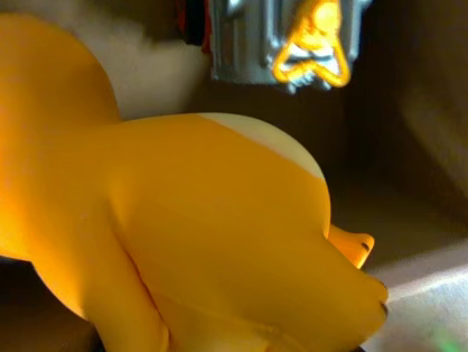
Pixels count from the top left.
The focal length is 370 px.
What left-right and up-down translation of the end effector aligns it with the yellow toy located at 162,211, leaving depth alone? 0.9 cm to the left / 3.7 cm up
